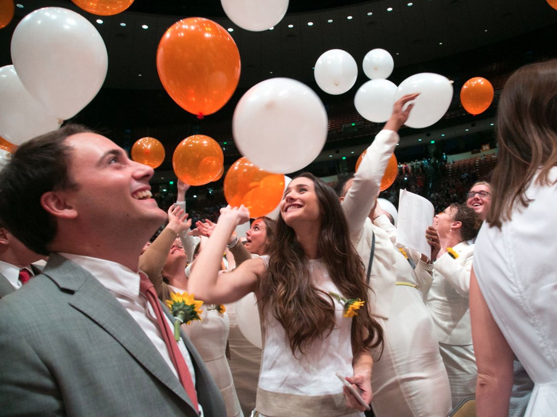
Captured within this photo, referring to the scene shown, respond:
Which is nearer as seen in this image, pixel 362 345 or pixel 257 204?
pixel 362 345

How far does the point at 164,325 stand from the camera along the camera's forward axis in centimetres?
91

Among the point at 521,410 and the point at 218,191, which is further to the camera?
the point at 218,191

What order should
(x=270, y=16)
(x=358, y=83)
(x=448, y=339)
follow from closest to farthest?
1. (x=448, y=339)
2. (x=270, y=16)
3. (x=358, y=83)

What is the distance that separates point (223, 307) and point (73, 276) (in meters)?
1.43

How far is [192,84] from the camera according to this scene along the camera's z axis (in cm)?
193

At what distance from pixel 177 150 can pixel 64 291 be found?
2.29 m

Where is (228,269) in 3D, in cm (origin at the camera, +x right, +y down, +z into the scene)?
(-39, 47, 305)

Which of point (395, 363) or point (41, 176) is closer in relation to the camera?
point (41, 176)

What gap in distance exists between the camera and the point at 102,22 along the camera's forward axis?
8.74m

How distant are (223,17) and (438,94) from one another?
26.2ft

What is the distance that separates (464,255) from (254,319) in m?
1.22

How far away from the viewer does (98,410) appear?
0.67m

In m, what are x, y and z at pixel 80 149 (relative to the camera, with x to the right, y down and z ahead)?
(-0.46, -0.14, 0.92)

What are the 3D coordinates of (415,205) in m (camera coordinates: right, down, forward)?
(0.78, -0.02, 2.26)

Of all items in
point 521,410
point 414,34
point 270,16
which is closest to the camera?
point 521,410

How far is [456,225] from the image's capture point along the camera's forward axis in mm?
2477

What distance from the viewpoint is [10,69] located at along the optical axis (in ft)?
7.65

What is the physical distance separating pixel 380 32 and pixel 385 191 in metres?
4.73

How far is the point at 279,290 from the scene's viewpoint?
55.9 inches

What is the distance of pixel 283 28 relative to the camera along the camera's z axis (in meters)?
9.84

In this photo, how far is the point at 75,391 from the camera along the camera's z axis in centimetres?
65

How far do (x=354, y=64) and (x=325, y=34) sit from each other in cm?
723
